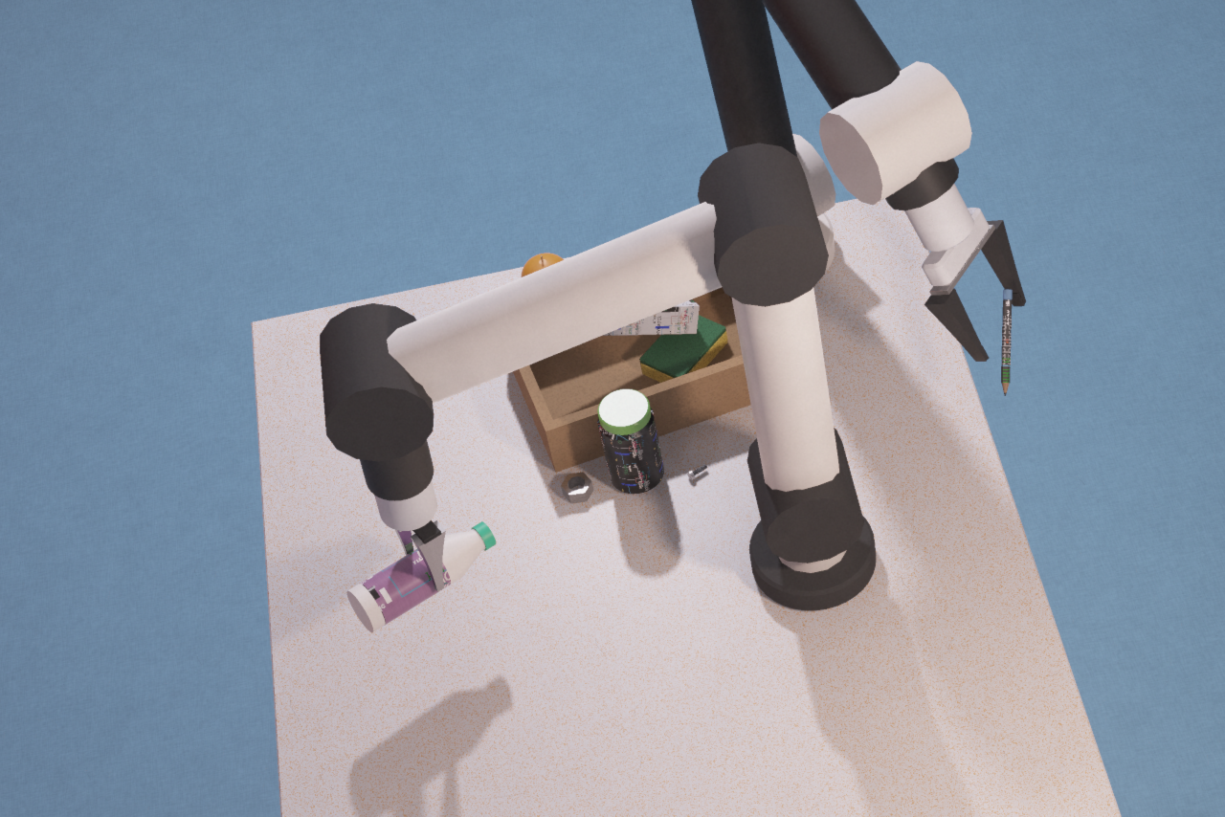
(1) distance from camera to the pencil @ (1006, 339), in metres? A rough figure will do. Digits only.
Solution: 2.6
(2) Is it the case that the nut @ (577, 481) is closer to the camera than the surface at (34, 569)?
Solution: Yep
(3) How far away from the viewer does the surface at (701, 413) sit, in metres? A rough figure will do. Digits only.
Solution: 2.9
(4) What's the distance to the sponge @ (683, 351) from the camera position, in metres? A rough figure will do. Digits only.
Solution: 2.9
